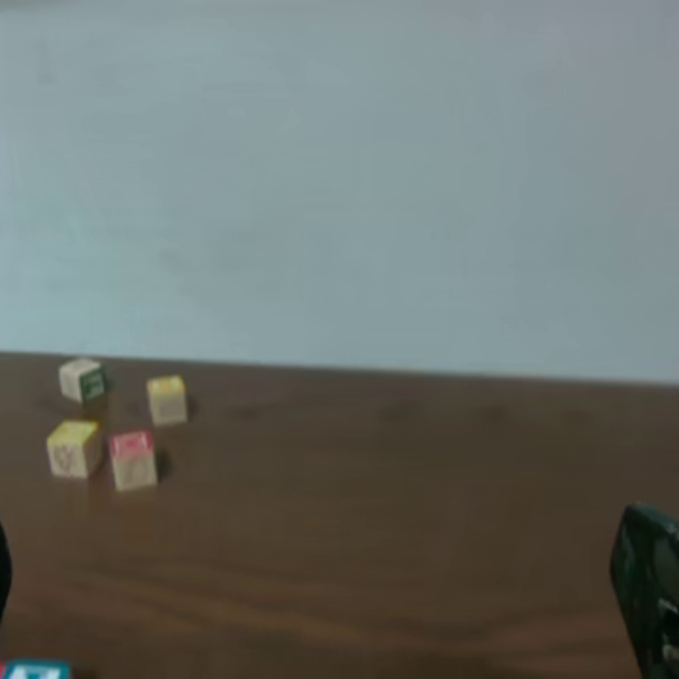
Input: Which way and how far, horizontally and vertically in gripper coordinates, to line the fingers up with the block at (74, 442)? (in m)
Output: 0.171 metres left, 0.192 metres down
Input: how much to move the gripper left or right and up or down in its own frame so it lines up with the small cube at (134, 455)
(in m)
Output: 0.122 metres left, 0.194 metres down
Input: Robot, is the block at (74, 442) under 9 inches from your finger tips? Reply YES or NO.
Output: NO
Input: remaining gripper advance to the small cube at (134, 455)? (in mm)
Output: 299 millimetres
